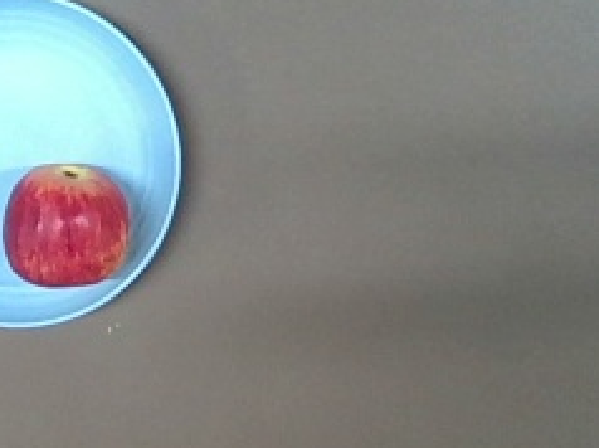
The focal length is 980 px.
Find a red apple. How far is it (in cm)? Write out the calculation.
Position in the image: (69, 207)
Edges: (6, 225), (129, 225)
Span in pixels = 129 - 6 = 123 px
True span ≈ 6.9 cm
Distance = focal length × true span / span in pixels = 980 × 6.9 / 123 = 55.0 cm
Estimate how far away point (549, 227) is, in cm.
59.4
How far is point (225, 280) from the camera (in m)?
0.608
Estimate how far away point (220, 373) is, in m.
0.621
